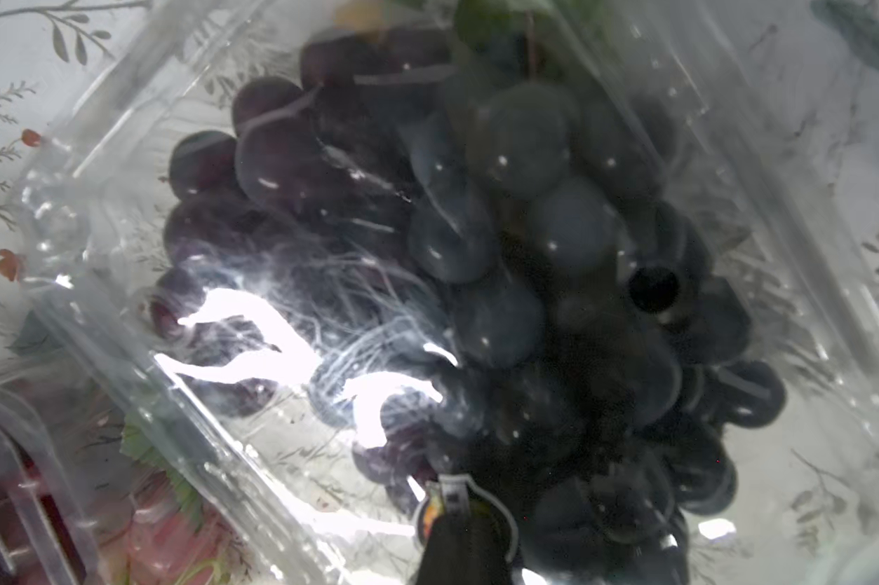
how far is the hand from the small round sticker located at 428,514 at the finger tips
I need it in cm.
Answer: 1.1
